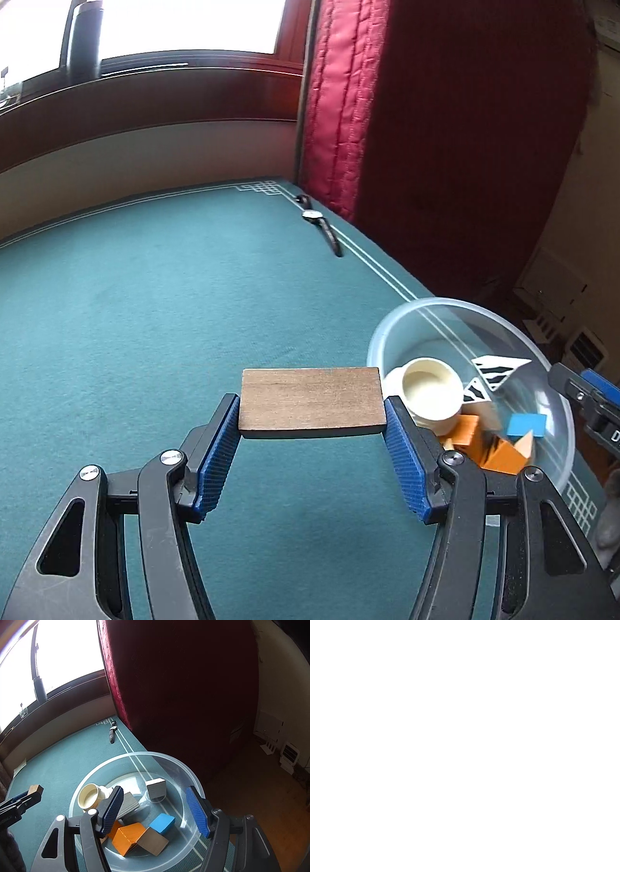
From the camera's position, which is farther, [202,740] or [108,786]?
[202,740]

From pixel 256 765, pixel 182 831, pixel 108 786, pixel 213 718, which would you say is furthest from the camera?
pixel 256 765

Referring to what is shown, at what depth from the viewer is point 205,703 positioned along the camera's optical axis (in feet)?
1.826

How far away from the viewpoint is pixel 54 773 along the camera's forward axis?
0.938 ft

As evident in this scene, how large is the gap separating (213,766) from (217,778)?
156 millimetres

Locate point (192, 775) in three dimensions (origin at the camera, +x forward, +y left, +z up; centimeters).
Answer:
(18.2, -5.8, -3.1)

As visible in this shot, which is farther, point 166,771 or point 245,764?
point 245,764

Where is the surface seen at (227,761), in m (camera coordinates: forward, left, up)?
(1.038, -0.715, -0.057)

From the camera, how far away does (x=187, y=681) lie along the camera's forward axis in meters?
0.443

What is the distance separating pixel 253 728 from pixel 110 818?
194.4cm

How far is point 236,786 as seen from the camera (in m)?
0.868

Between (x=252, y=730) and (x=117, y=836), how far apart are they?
1866 mm

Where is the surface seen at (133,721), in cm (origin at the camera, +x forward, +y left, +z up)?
(43.8, 8.7, 13.0)

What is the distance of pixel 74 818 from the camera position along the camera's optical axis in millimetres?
65

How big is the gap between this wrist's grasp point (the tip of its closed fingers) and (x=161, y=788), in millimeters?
56

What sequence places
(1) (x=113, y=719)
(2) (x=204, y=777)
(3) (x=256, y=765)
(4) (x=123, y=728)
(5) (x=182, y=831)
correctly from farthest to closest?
(3) (x=256, y=765), (2) (x=204, y=777), (1) (x=113, y=719), (4) (x=123, y=728), (5) (x=182, y=831)

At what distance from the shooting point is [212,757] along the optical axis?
836mm

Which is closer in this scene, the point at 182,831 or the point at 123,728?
the point at 182,831

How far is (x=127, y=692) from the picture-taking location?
0.372m

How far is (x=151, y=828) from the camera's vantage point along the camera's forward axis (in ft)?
0.442

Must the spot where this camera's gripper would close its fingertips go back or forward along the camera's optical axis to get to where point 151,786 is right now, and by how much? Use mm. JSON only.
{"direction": "forward", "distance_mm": 43}

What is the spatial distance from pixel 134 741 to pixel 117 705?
0.270 m

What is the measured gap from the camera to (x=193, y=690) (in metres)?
0.482

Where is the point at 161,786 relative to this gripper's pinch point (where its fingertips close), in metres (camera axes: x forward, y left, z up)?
(0.050, -0.008, -0.011)

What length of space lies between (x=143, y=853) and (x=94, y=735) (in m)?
0.448

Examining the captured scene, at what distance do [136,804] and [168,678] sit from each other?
45.1 centimetres

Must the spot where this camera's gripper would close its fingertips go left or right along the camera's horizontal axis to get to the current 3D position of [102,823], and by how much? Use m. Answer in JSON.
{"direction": "left", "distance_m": 0.037}
